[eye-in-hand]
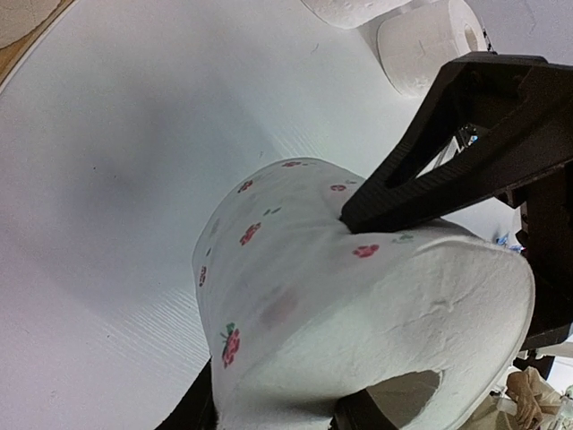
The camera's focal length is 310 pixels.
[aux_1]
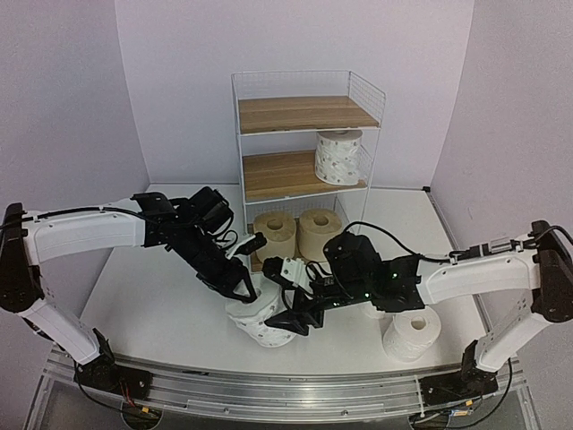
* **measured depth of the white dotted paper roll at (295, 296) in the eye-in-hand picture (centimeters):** 6.1
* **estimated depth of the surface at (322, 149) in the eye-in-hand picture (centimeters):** 28.1
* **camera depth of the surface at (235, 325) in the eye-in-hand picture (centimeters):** 6.8
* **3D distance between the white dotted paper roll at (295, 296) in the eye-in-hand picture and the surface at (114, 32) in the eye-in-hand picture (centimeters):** 22.4
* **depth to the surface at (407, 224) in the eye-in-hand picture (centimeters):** 7.5
